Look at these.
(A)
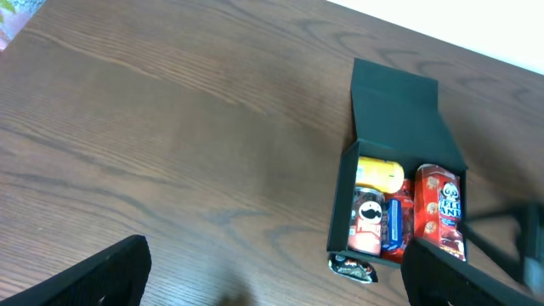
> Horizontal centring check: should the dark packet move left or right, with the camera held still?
Left
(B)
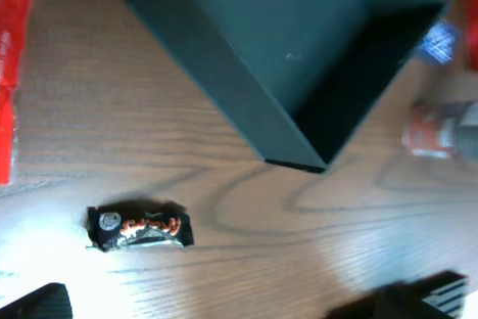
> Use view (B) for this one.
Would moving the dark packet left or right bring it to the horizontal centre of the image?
Right
